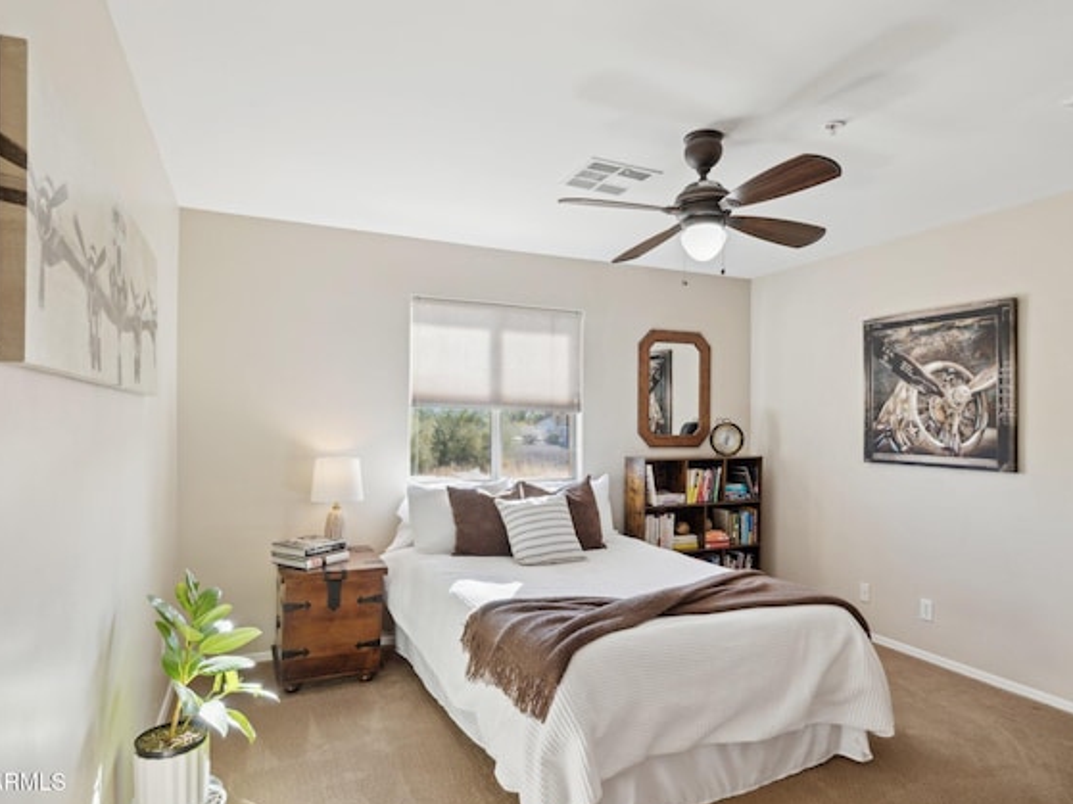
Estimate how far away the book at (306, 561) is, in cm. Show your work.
Opposite edges: (271, 561), (349, 558)
True span ≈ 40.1 cm
Span in pixels = √((349 - 271)² + (561 - 558)²) = 78 px
Focal length ≈ 660 px
Depth = focal length × true span / span in pixels = 660 × 40.1 / 78 = 339.3 cm
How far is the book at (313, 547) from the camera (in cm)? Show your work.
Opposite edges: (271, 545), (347, 545)
True span ≈ 39.6 cm
Span in pixels = 347 - 271 = 76 px
Depth = focal length × true span / span in pixels = 660 × 39.6 / 76 = 343.9 cm
